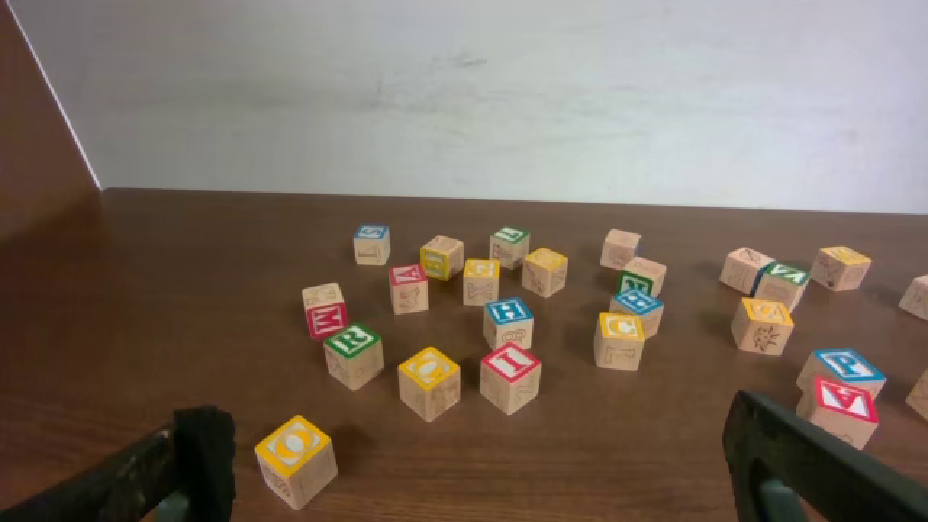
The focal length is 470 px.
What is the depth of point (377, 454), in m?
0.29
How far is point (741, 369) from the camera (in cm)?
35.6
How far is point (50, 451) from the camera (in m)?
0.29
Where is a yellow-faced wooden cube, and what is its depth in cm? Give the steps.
Pixel: (545, 263)
Opposite edges: (522, 268), (566, 276)
Size in pixels = sqrt((566 - 522)^2 + (276 - 268)^2) = 45 px
Physical size: about 4.1 cm
Depth = focal length * physical size / size in pixels = 470 * 4.1 / 45 = 42.8 cm
